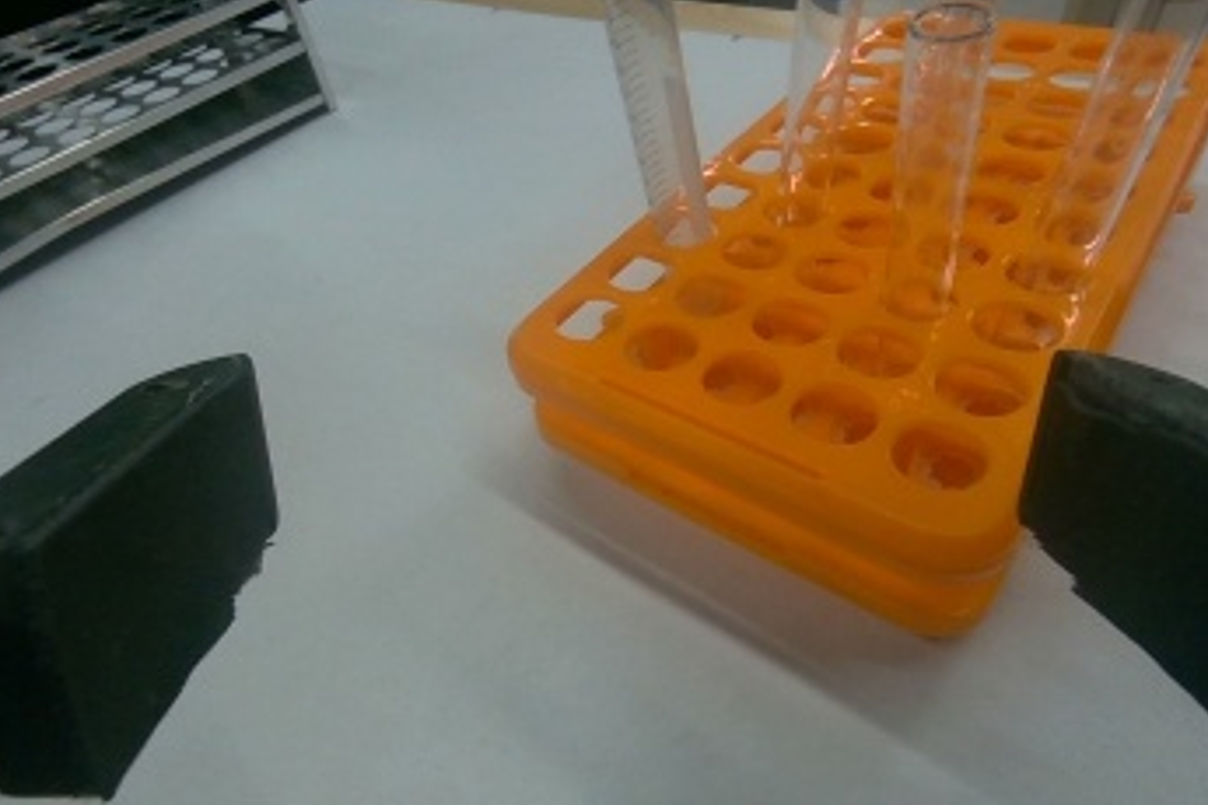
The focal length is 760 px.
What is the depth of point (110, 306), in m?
0.329
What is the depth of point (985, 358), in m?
0.165
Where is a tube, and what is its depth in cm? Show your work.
Location: (950, 33)
Opposite edges: (899, 156), (972, 163)
Size in pixels = √((972 − 899)² + (163 − 156)²) = 73 px
Physical size ≈ 1.4 cm
Distance from the camera = focal length × physical size ÷ size in pixels = 760 × 1.4 ÷ 73 = 14.6 cm
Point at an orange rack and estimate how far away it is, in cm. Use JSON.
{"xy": [817, 421], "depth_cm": 16.8}
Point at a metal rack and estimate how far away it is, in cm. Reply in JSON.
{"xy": [36, 131], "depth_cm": 35.4}
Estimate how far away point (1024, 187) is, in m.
0.210
